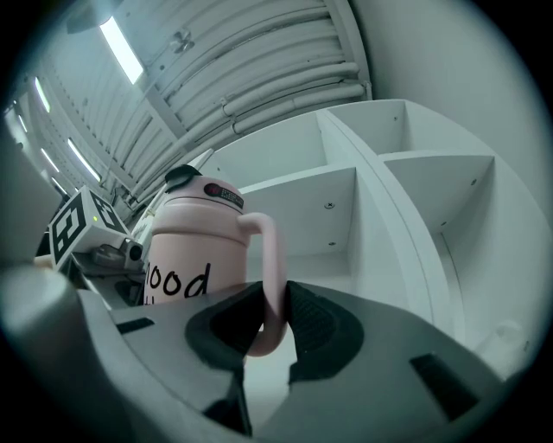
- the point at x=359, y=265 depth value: 17.1cm.
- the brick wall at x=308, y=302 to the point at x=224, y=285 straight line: Brick wall not found.
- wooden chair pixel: Not in the image.
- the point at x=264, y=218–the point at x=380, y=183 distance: 10.7cm.
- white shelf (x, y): x=393, y=187
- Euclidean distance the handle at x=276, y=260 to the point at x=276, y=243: 1.3cm.
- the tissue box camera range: Tissue box not found.
